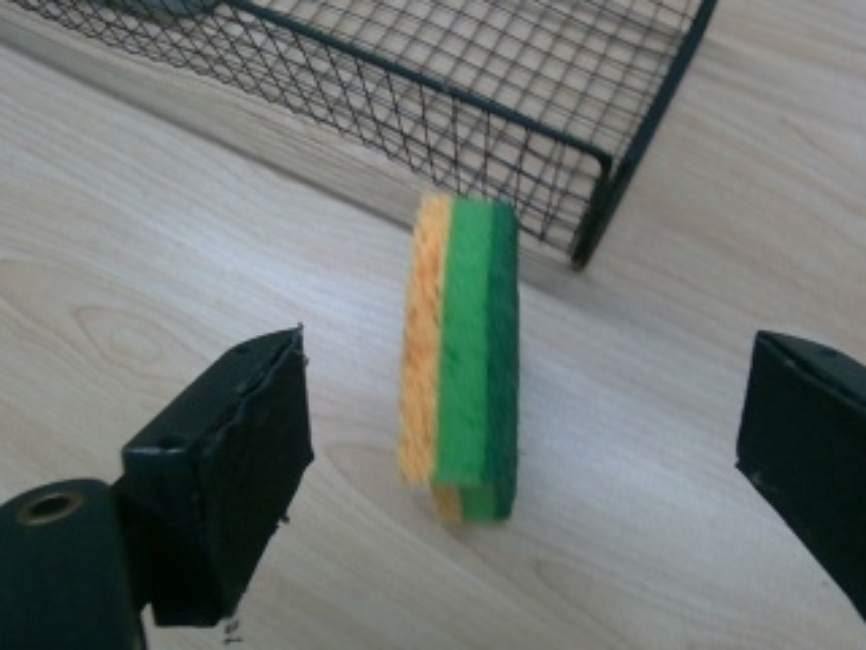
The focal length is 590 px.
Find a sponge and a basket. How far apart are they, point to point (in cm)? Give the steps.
Sponge: pixel (458, 353), depth ~ 13.5 cm
Basket: pixel (539, 93), depth ~ 27.7 cm
Difference in the image plane ~ 12.1 cm
Depth difference = 27.7 - 13.5 = 14.2 cm
Total distance = sqrt(difference in the image plane**2 + depth difference**2) = sqrt(12.1**2 + 14.2**2) = 18.7 cm
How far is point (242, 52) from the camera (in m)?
0.290
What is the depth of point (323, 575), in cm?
21.4
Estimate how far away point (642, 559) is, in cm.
21.2
